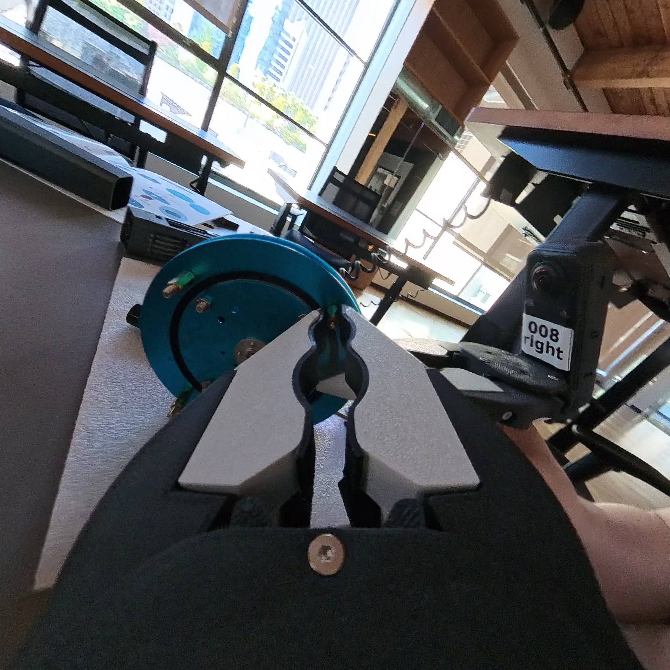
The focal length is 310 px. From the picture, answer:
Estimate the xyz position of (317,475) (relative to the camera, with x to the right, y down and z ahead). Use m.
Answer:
(-0.011, 0.090, 0.198)

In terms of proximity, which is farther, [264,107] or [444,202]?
[444,202]

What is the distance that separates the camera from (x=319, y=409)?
174mm

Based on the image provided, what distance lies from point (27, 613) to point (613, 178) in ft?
2.542

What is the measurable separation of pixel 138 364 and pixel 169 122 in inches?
50.30

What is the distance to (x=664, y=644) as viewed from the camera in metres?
0.221

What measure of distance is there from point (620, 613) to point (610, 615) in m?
0.303

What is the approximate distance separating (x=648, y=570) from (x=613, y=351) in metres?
5.624

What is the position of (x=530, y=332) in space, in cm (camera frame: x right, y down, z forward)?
(13.9, -0.2, 22.0)

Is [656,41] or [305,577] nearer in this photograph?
[305,577]

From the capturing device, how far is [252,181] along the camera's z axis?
338.7cm

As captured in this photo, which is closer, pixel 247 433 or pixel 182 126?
pixel 247 433

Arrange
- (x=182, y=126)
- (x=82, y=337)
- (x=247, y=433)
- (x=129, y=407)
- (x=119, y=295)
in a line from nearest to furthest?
(x=247, y=433) < (x=129, y=407) < (x=82, y=337) < (x=119, y=295) < (x=182, y=126)

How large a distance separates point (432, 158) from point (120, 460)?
14.564 ft

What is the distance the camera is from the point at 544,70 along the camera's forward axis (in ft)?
10.942

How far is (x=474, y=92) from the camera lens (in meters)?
3.331

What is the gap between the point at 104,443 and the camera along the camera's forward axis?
149 millimetres

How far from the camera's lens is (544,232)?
2.737 feet

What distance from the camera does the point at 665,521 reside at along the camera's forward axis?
0.274 m

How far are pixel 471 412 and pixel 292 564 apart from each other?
0.055m

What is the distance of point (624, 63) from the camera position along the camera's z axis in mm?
3083

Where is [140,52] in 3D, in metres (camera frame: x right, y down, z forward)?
(-0.956, -1.389, 1.544)

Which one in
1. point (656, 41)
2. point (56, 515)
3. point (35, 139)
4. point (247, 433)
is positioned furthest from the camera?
point (656, 41)
